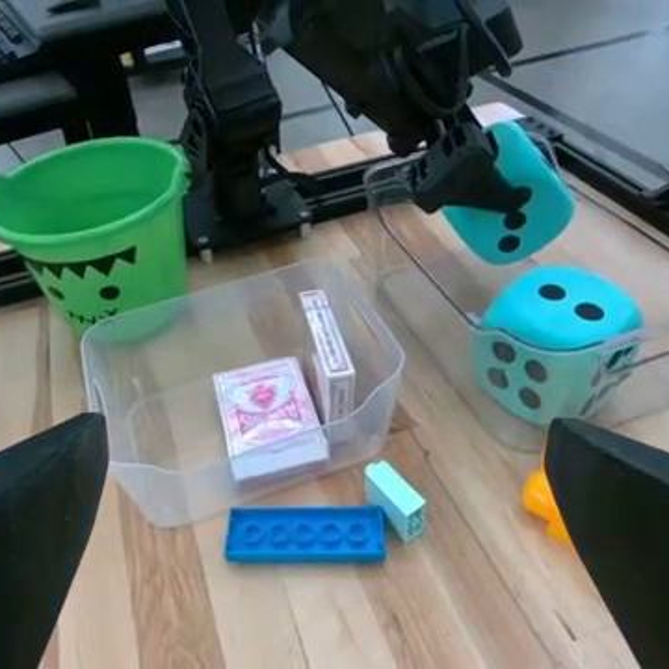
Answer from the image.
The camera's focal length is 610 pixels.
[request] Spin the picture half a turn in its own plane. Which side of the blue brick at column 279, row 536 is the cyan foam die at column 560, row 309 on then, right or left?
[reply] Left.
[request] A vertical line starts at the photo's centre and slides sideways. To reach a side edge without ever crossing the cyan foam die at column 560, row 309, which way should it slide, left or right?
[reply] Left.
